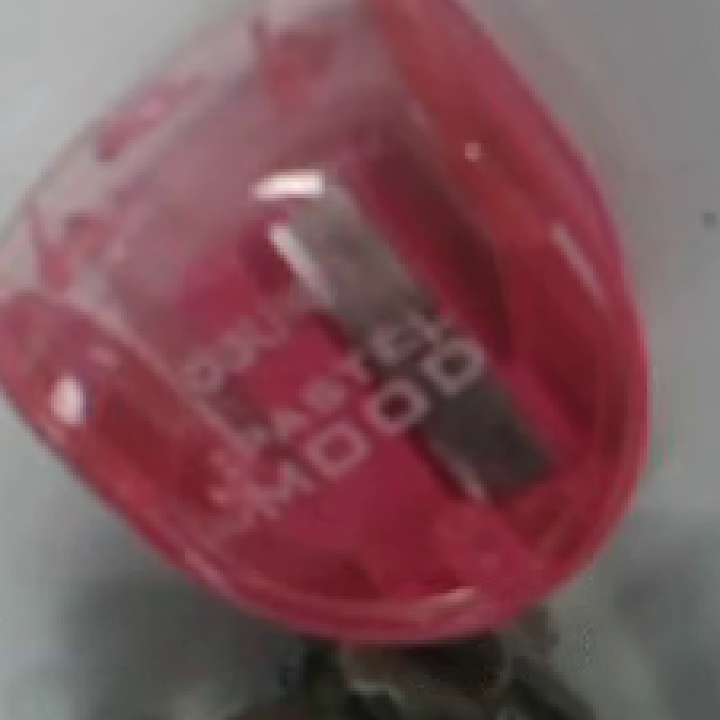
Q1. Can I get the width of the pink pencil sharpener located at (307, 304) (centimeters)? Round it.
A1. 4 centimetres

